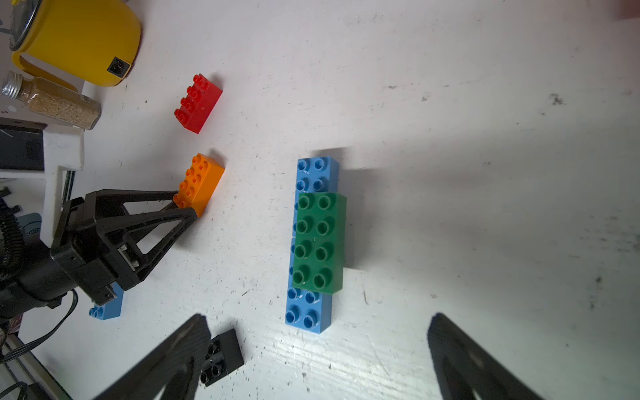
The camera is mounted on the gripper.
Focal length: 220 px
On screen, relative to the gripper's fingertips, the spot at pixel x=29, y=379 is lower.
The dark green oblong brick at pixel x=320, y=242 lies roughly 0.064 m from the fingertips.
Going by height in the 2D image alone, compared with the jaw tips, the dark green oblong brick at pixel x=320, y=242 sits higher.
